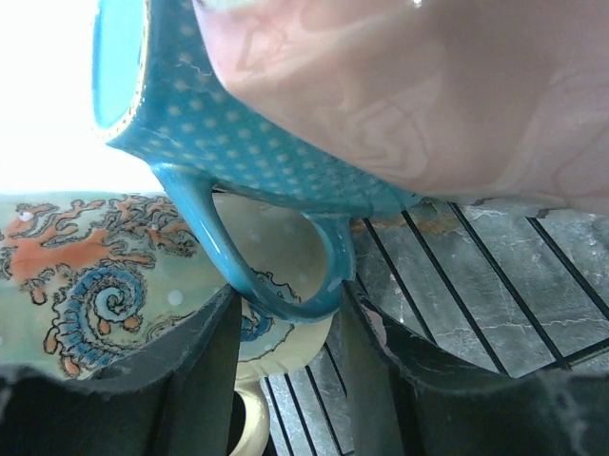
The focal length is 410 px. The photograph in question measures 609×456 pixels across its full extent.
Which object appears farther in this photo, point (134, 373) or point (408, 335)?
point (408, 335)

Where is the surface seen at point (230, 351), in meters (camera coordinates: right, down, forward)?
(-0.021, 0.034, 0.114)

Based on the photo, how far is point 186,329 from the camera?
0.093m

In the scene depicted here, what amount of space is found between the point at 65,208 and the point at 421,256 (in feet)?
0.462

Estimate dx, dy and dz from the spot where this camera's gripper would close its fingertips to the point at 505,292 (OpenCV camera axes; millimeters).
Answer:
(82, 5, 6)

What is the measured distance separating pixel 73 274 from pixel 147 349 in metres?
0.058

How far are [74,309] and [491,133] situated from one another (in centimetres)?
12.3

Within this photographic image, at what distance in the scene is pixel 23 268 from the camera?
11.7 cm

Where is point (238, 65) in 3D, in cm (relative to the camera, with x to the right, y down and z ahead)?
(-1.4, -3.4, 8.4)

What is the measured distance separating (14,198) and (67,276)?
0.110 ft

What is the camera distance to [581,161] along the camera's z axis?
9.1 centimetres

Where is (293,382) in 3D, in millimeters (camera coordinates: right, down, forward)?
(-7, 92, 245)

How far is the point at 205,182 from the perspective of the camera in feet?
0.386

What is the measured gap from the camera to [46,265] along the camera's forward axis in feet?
0.395

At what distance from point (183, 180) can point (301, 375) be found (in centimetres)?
16.3

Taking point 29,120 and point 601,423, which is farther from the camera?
point 29,120

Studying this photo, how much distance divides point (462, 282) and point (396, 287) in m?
0.033

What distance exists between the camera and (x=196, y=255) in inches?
5.80

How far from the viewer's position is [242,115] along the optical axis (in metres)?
0.105

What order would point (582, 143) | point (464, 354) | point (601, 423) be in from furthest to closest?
point (464, 354), point (582, 143), point (601, 423)

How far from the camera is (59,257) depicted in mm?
123

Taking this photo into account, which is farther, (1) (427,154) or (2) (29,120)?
(2) (29,120)

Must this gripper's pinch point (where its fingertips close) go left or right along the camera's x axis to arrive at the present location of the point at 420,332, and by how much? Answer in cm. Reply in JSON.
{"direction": "right", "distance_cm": 5.8}

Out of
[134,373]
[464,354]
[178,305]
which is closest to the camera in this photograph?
[134,373]

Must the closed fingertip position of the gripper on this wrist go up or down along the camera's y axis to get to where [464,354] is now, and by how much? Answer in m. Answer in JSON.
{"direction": "down", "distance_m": 0.032}

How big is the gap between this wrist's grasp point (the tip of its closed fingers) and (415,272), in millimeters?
66

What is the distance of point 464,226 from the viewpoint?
16.7 centimetres
